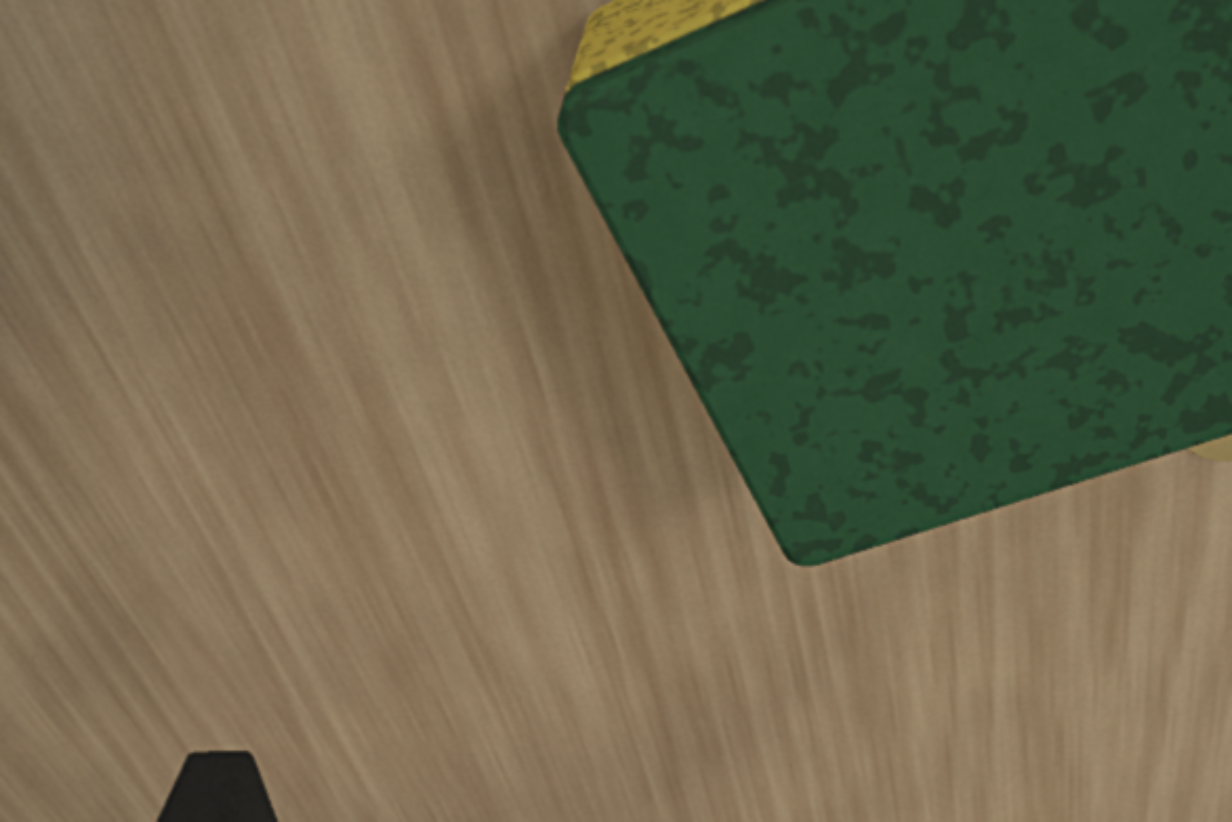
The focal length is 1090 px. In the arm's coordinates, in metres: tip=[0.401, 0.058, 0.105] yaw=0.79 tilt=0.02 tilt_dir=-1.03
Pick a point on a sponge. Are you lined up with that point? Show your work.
Sponge: at (1043, 156)
Going straight down, the gripper lands at: (763, 427)
Gap right in the image ≈ 0.024 m
Gap up in the image ≈ 0.055 m
Image right, in the arm's axes = (cos(yaw), sin(yaw)) = (cos(0.79), sin(0.79)) = (0.704, 0.710)
Image up, in the arm's axes = (-sin(yaw), cos(yaw)) = (-0.710, 0.704)
Move = gap right × image right + gap up × image up = 0.024 × (0.704, 0.710) + 0.055 × (-0.710, 0.704) = (-0.022, 0.056) m
Target = tip + move = (0.401, 0.058) + (-0.022, 0.056) = (0.379, 0.114) m
Length of the move = √((-0.022)² + 0.056²) = 0.060 m
Lined up (within 0.02 m)? 0.060 ≥ 0.02, so no
